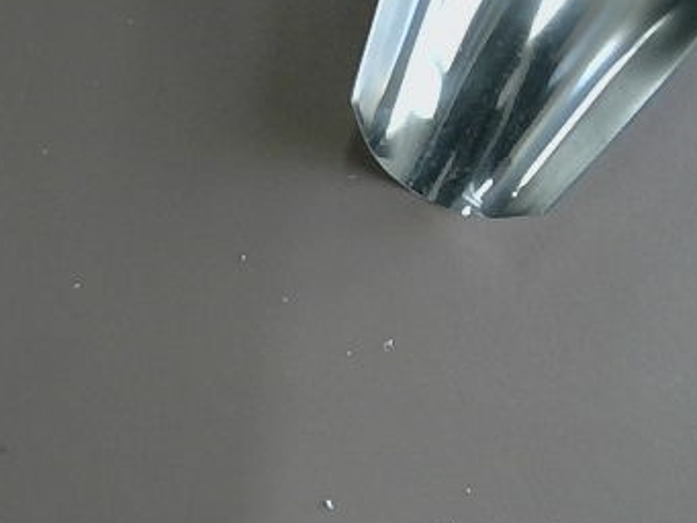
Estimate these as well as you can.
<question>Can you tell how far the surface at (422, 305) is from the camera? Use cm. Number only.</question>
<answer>30.6</answer>
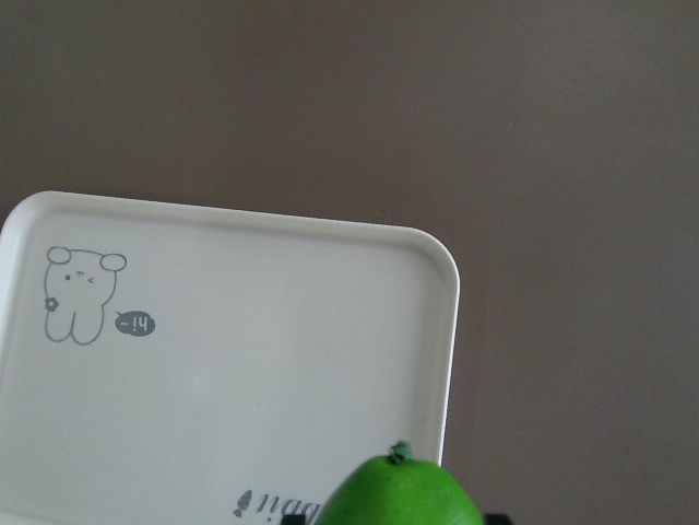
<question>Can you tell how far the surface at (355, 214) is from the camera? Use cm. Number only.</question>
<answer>32.3</answer>
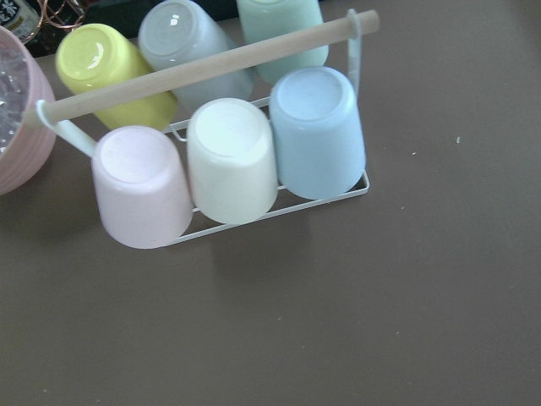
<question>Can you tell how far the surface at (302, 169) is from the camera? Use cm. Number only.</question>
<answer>29.1</answer>
